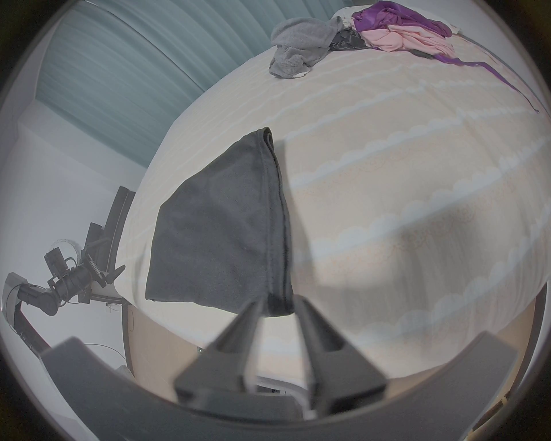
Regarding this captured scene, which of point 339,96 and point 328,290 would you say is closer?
point 328,290

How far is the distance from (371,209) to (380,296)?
68mm

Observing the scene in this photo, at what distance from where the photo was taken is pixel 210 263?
17.9 cm

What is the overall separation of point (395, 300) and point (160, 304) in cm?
34.9

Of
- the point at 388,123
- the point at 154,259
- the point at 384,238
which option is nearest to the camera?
the point at 384,238

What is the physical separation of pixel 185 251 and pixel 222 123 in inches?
12.55

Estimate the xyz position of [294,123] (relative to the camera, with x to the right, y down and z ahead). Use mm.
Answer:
(28, -141, 193)

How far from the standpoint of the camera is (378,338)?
0.08 m

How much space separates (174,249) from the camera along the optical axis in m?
0.23

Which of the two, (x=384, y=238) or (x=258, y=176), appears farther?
(x=258, y=176)

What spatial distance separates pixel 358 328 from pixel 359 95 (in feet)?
0.89

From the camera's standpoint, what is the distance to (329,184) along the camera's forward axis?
13.8 cm

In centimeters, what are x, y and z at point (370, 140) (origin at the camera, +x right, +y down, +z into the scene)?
(10.0, -8.4, 12.8)

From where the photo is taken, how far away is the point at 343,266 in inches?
4.26

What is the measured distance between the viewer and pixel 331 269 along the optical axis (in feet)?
0.37

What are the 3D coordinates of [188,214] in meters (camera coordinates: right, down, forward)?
(-0.152, -0.012, 0.238)

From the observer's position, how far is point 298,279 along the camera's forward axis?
0.400 feet

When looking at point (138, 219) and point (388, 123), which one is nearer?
point (388, 123)

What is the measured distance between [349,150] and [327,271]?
122mm

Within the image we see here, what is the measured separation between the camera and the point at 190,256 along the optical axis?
0.20 m

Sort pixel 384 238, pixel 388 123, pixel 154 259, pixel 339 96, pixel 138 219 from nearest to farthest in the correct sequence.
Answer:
pixel 384 238, pixel 388 123, pixel 339 96, pixel 154 259, pixel 138 219

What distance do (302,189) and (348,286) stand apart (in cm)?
9.9

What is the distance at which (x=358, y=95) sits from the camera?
0.507ft
